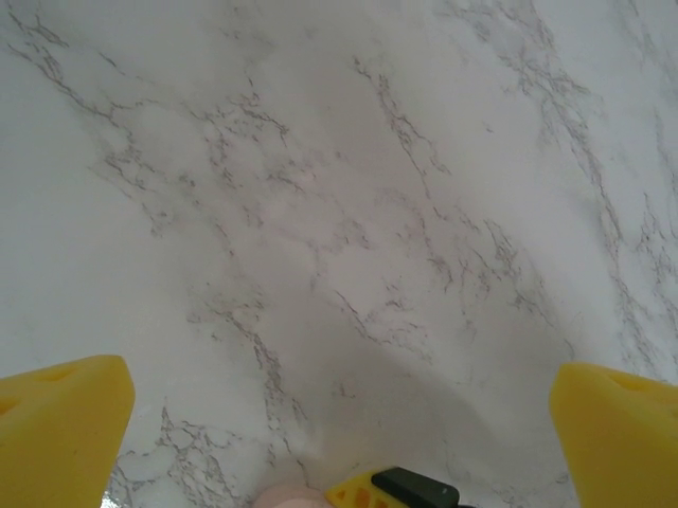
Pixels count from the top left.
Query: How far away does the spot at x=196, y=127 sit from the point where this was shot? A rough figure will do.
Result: 22 centimeters
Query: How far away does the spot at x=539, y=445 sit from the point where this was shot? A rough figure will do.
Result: 30 centimeters
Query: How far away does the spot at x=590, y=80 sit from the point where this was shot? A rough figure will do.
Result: 35 centimeters
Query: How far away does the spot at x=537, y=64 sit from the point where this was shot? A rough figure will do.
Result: 32 centimeters
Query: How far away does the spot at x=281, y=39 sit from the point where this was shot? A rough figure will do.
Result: 24 centimeters
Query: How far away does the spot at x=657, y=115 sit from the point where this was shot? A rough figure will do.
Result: 38 centimeters
